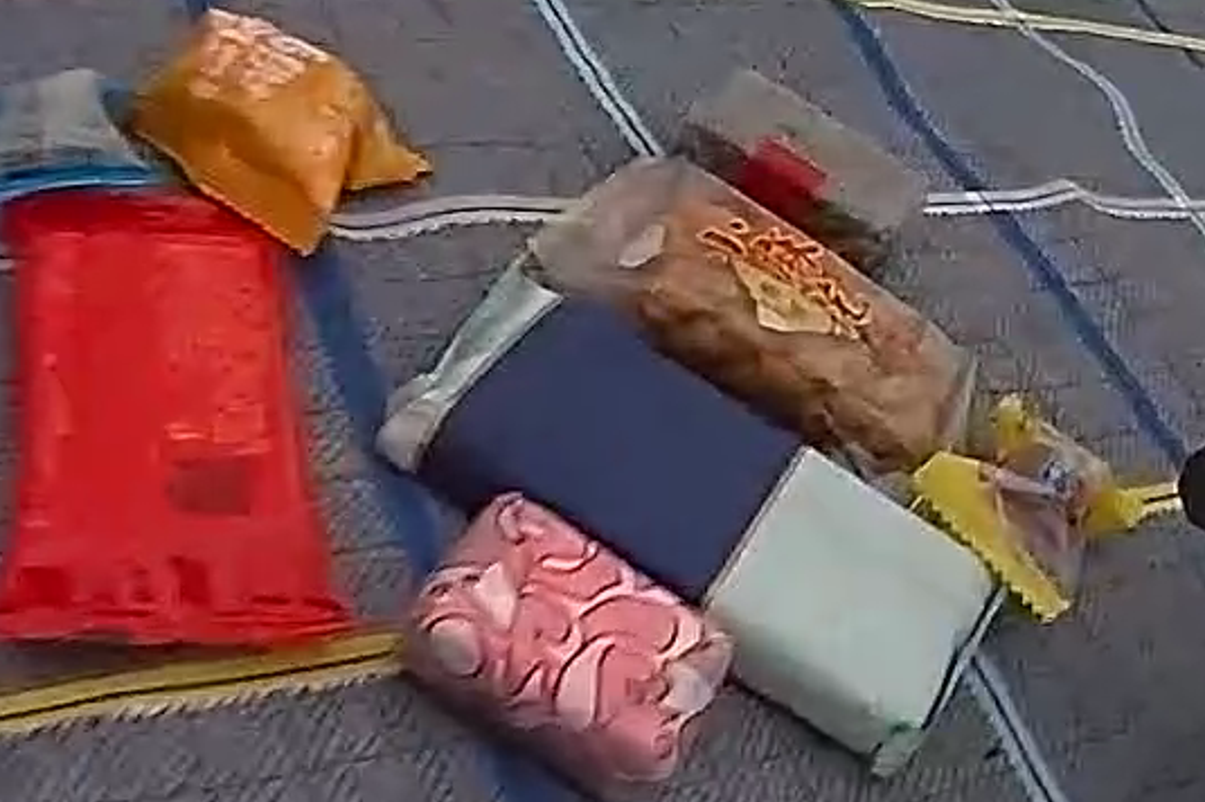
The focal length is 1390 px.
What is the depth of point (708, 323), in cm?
29.5
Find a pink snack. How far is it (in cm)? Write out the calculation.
Location: (541, 629)
Edges: (437, 567), (691, 727)
Apparent span = √((691 - 437)² + (727 - 567)²) = 300 px
Physical span ≈ 4.9 cm
Depth = focal length × physical span / apparent span = 1390 × 4.9 / 300 = 22.7 cm
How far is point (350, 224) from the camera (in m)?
0.307
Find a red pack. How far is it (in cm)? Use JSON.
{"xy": [167, 517], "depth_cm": 23.3}
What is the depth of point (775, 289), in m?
0.300
